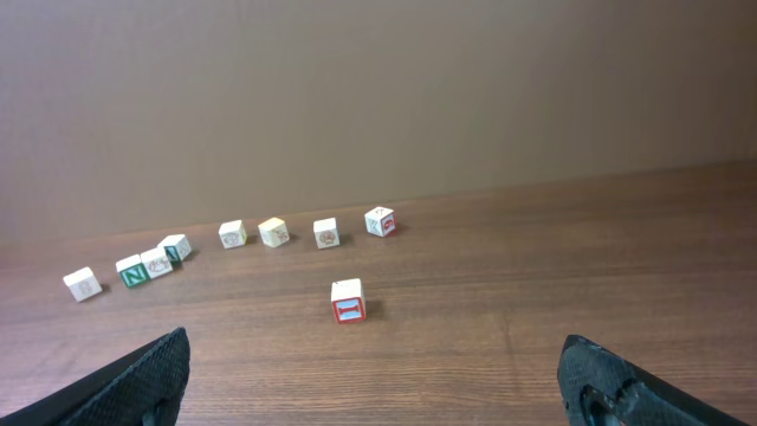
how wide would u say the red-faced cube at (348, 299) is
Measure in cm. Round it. about 3 cm
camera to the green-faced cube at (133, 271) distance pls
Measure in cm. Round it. about 51 cm
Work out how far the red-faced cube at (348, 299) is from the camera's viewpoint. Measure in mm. about 371 mm
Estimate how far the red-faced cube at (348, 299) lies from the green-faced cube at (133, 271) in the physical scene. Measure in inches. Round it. about 13 in
